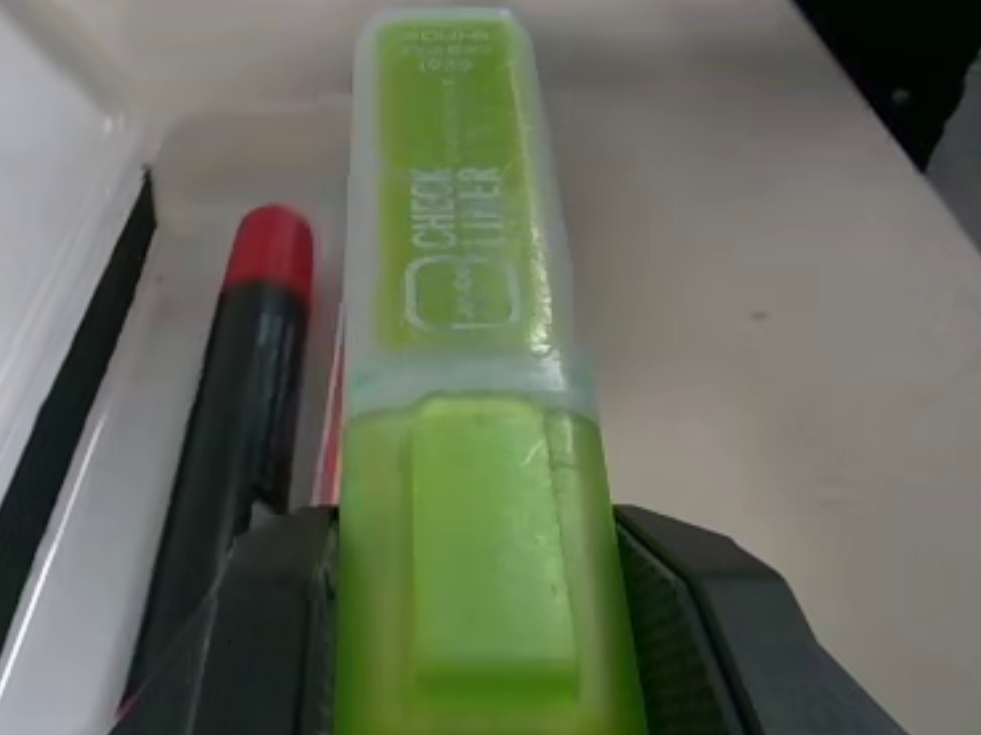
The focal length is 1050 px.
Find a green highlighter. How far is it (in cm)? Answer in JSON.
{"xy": [489, 677], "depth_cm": 8.2}
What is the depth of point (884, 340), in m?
0.201
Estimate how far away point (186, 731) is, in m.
0.066
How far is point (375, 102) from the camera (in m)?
0.131
